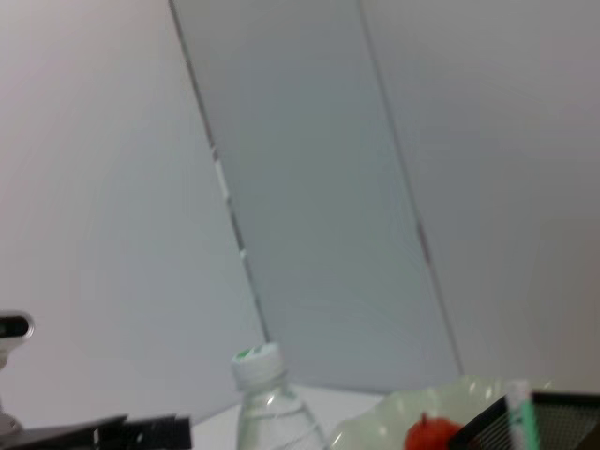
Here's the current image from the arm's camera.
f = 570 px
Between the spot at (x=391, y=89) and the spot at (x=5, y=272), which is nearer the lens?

spot at (x=391, y=89)

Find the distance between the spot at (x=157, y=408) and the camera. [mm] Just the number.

889

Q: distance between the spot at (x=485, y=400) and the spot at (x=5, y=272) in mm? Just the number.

658

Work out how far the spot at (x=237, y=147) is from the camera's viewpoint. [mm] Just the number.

936

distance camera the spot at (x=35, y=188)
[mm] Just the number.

842

